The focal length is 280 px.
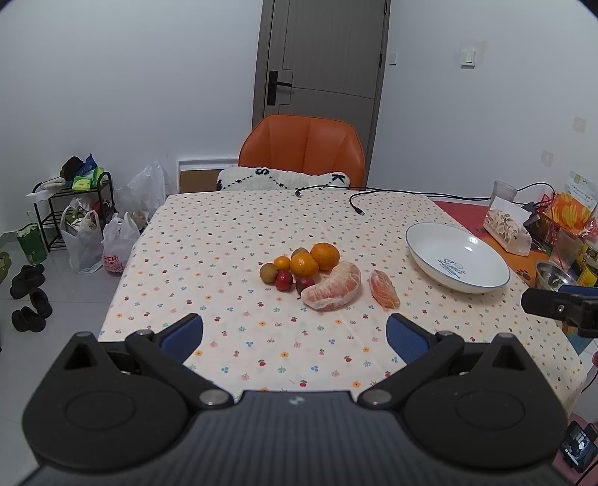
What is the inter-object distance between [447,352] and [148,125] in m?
1.91

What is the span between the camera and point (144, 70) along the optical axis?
4.193 ft

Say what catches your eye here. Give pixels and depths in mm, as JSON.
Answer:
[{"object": "smaller peeled segment", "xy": [382, 287], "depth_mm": 348}, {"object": "brownish round fruit", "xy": [268, 273], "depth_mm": 356}, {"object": "big peeled citrus segment", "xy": [332, 287], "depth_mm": 335}]

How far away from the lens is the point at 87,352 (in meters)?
0.07

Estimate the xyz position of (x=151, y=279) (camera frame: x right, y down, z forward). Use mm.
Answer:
(-199, 40, 344)

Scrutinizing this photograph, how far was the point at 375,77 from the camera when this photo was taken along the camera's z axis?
5.323ft

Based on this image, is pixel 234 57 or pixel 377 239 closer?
pixel 377 239

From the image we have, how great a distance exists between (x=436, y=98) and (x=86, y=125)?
215.5 centimetres

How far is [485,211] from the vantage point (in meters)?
0.75

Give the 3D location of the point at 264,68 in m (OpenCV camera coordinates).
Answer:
(-0.199, -1.131, 1.461)

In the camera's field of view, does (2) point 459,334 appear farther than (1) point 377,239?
No

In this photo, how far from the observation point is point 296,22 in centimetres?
132.3

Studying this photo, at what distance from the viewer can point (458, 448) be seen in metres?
0.04

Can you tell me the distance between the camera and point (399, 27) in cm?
130.8

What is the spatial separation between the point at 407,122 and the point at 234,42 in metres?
1.18

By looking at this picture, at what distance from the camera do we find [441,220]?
24.39 inches

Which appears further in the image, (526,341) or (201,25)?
(201,25)

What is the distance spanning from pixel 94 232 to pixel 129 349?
167.8 cm
